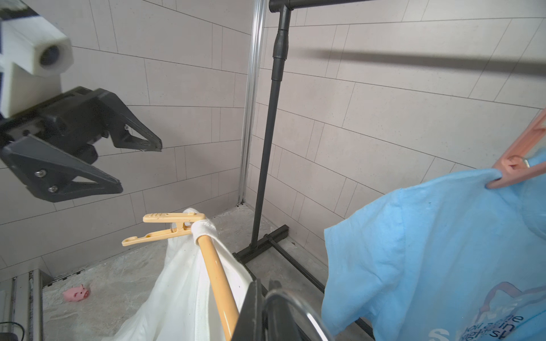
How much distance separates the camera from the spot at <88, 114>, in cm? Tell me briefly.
The spot at <88, 114> lies at roughly 21.8 centimetres from the camera.
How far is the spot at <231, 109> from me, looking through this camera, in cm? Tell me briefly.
Measured from the camera, the spot at <231, 109> is 79.3 centimetres away.
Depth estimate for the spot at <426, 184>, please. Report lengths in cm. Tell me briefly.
The spot at <426, 184> sits 17.7 centimetres from the camera.
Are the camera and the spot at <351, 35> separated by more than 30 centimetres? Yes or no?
yes
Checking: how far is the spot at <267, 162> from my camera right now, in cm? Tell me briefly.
From the lens, the spot at <267, 162> is about 53.5 centimetres away.
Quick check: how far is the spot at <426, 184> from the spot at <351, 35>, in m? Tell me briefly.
The estimated distance from the spot at <351, 35> to the spot at <426, 184> is 0.486 metres.
